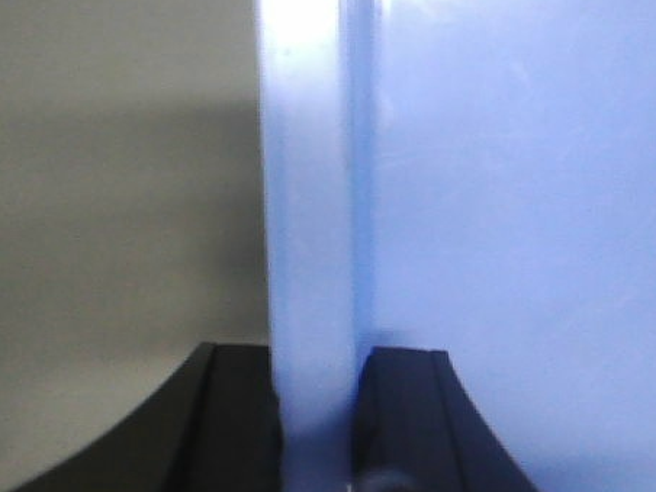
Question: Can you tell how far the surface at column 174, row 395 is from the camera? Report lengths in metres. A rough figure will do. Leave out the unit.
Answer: 0.09

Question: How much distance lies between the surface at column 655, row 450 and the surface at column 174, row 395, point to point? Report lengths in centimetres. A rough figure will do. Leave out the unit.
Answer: 11

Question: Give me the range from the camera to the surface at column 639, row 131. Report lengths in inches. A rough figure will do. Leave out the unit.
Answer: 5

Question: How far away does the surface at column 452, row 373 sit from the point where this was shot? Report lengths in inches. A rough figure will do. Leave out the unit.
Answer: 4

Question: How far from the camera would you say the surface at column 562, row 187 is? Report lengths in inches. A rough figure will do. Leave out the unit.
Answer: 5

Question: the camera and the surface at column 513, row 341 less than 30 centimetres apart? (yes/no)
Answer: yes

